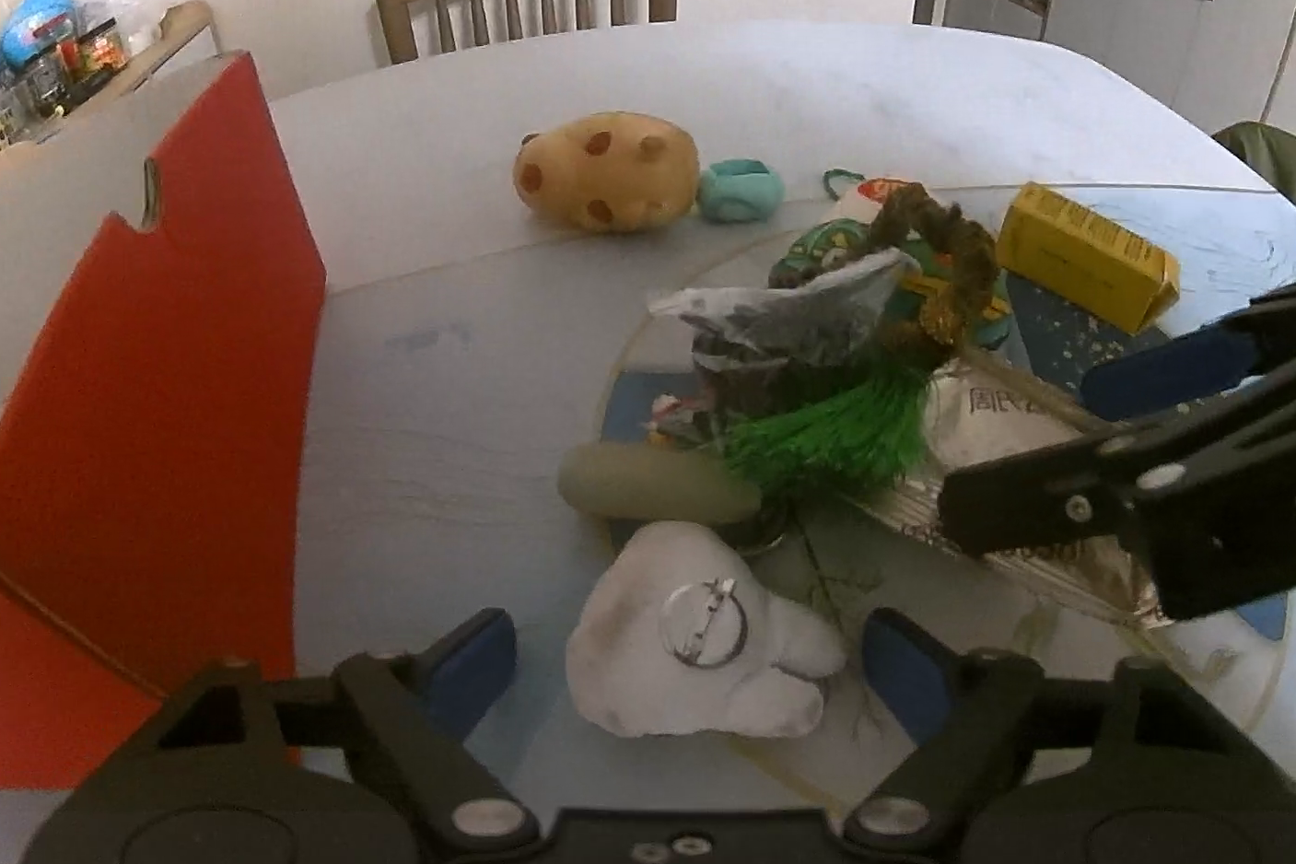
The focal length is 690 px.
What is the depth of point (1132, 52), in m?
1.65
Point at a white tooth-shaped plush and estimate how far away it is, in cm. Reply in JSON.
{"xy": [628, 685], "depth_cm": 13.2}
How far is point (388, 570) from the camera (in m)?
0.17
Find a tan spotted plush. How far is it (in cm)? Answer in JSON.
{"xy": [618, 169], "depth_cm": 23.5}
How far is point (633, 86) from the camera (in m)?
0.37
